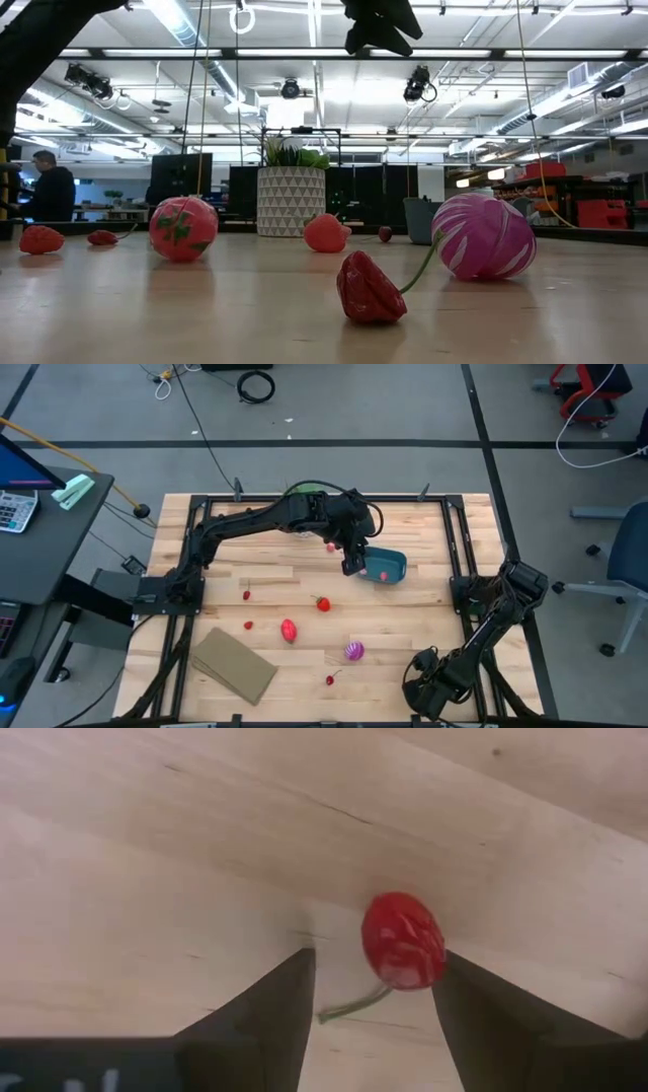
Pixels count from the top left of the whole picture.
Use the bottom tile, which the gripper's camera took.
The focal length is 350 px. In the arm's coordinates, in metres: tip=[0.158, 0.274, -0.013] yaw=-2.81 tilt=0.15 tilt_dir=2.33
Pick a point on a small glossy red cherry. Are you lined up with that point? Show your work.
Small glossy red cherry: at (403, 940)
Where the gripper would land: (378, 959)
Gap right in the picture: about 0.004 m
Gap up in the picture: about 0.017 m
Picture right, in the arm's axes = (cos(yaw), sin(yaw)) = (cos(-2.81), sin(-2.81)) = (-0.946, -0.326)
Picture up, in the arm's axes = (-sin(yaw), cos(yaw)) = (0.326, -0.946)
Move = gap right * picture right + gap up * picture up = 0.004 * (-0.946, -0.326) + 0.017 * (0.326, -0.946) = (0.002, -0.017) m
New position = tip + move = (0.158, 0.274) + (0.002, -0.017) = (0.160, 0.257) m
Length of the move = sqrt(0.002^2 + (-0.017)^2) = 0.017 m
Lined up (within 0.02 m)? 0.017 < 0.02, so yes
